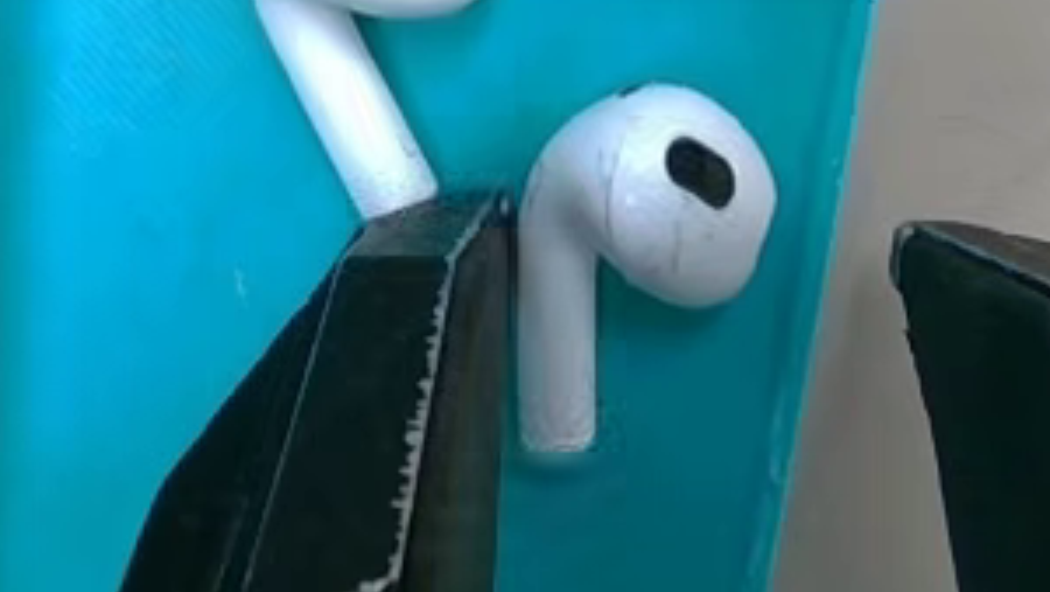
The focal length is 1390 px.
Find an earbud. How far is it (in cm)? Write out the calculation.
Pixel: (652, 180)
Edges: (518, 345), (736, 122)
Span in pixels = sqrt((736 - 518)**2 + (345 - 122)**2) = 312 px
True span ~ 2.4 cm
Depth = focal length * true span / span in pixels = 1390 * 2.4 / 312 = 10.7 cm
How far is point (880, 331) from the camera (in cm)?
11.4
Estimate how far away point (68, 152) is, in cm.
10.7
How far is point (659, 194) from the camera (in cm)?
9.9
